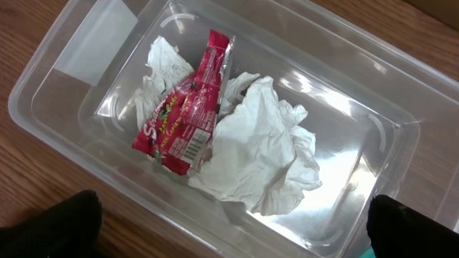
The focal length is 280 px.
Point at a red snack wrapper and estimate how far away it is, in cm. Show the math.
Pixel: (176, 133)
Opposite edges: (160, 160), (231, 44)
Apparent span = √((231 - 160)² + (160 - 44)²) = 136 px
True span ≈ 12.6 cm
Depth = focal length · true span / apparent span = 280 · 12.6 / 136 = 25.9 cm
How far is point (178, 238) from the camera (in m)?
0.28
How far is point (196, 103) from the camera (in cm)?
26.6
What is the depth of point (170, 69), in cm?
27.8
